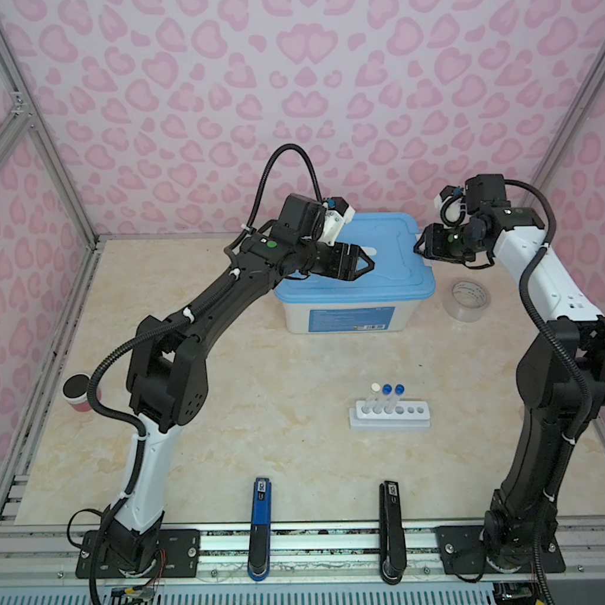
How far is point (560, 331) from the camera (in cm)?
52.0
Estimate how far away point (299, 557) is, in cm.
74.9
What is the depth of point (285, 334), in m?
1.027
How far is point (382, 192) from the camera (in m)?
1.162
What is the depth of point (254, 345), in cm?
101.1
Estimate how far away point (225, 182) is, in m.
1.131
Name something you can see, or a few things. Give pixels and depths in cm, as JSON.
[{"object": "cork stoppered test tube", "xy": [375, 388], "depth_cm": 76.9}, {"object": "white test tube rack", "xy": [407, 415], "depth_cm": 85.8}, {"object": "clear tape roll", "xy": [467, 301], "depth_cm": 108.1}, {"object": "blue stapler", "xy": [259, 547], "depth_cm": 70.9}, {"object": "aluminium base rail", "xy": [603, 559], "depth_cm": 74.2}, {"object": "black stapler", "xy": [392, 550], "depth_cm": 69.8}]
